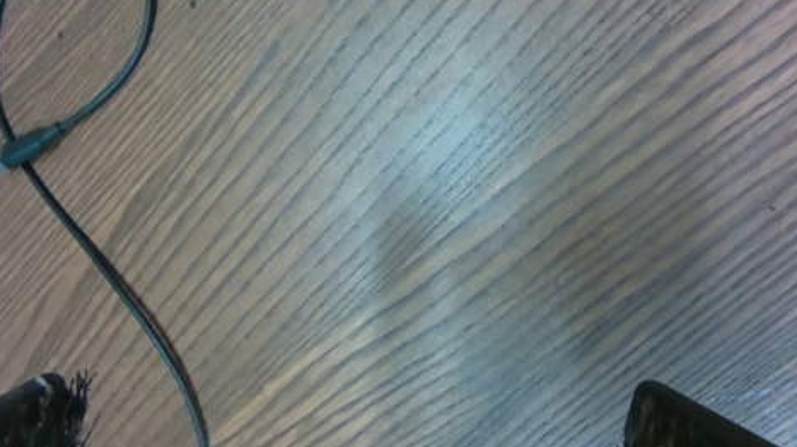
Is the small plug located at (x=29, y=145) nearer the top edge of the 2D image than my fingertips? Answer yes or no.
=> Yes.
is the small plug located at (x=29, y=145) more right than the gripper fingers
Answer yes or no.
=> No.
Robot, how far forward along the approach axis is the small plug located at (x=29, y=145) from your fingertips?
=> 21 cm.
